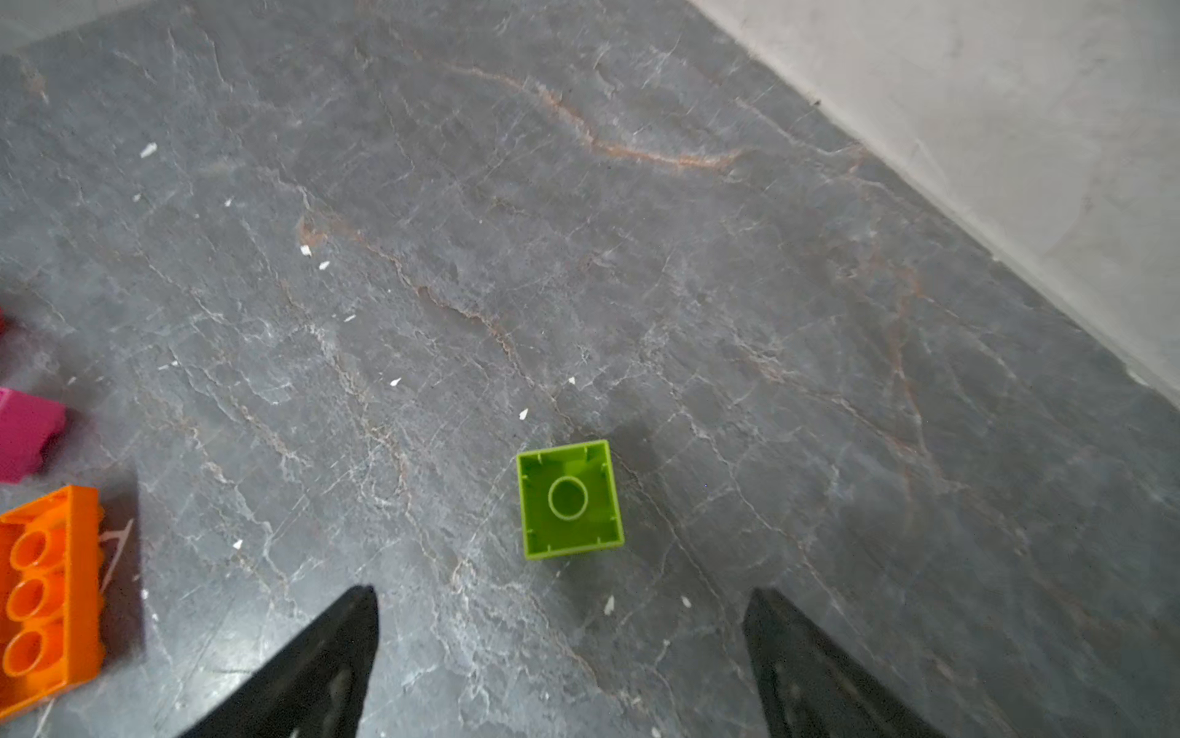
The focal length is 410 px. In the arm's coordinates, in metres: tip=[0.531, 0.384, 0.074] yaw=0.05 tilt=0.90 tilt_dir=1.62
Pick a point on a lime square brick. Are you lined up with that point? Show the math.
Lime square brick: pixel (569, 497)
Where the gripper would land if lowered vertically: (572, 596)
Offset right in the picture ≈ -0.002 m
Offset up in the picture ≈ 0.028 m
Picture right, in the arm's axes = (cos(yaw), sin(yaw)) = (cos(0.05), sin(0.05)) = (0.999, 0.050)
Picture up, in the arm's axes = (-sin(yaw), cos(yaw)) = (-0.050, 0.999)
Move = offset right × picture right + offset up × picture up = -0.002 × (0.999, 0.050) + 0.028 × (-0.050, 0.999) = (-0.003, 0.028) m
Target = tip + move = (0.531, 0.384) + (-0.003, 0.028) = (0.528, 0.412) m
Length of the move = √((-0.003)² + 0.028²) = 0.028 m
Lined up (within 0.02 m)? 0.028 ≥ 0.02, so no
